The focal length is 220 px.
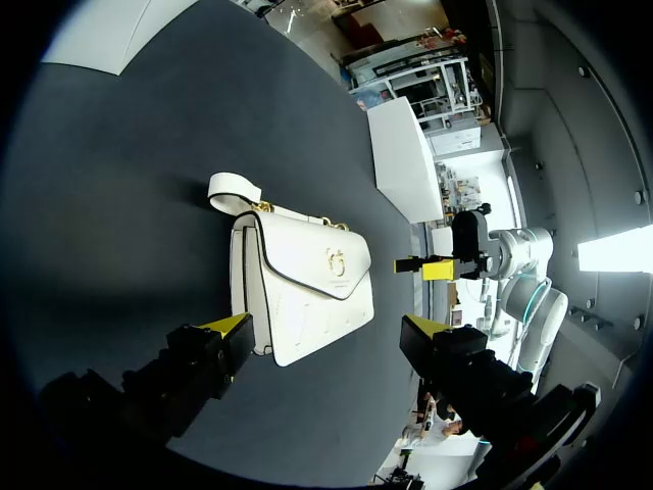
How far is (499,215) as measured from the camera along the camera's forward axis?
13.519 feet

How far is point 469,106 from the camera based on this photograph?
108.96 inches

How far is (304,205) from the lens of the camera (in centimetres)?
30.9

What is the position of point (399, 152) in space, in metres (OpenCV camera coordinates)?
(0.205, -0.253, 0.544)

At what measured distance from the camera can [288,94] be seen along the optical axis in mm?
303

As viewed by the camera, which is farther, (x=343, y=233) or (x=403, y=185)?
(x=403, y=185)

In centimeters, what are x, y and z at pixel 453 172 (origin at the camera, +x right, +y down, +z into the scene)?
(344.0, -192.2, 488.7)

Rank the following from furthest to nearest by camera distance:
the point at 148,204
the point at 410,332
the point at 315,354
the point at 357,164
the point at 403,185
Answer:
the point at 403,185 → the point at 357,164 → the point at 315,354 → the point at 148,204 → the point at 410,332

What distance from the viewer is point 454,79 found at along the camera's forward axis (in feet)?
7.488

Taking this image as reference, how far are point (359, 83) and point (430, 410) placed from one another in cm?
466.4

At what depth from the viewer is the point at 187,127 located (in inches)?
6.45

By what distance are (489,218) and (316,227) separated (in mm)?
5812

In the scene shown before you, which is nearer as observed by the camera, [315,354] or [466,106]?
[315,354]

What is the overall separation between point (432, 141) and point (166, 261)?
509.2 centimetres

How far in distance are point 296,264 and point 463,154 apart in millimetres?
5677

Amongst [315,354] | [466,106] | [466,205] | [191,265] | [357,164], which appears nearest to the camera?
[191,265]

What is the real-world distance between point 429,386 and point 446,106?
452.5 cm

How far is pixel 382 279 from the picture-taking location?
0.518 m

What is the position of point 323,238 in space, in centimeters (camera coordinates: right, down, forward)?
(-0.2, -0.5, 24.3)

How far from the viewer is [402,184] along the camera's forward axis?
0.531 metres

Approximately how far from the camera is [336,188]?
1.277 ft

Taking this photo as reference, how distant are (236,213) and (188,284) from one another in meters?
0.086

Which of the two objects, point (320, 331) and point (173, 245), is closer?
point (173, 245)
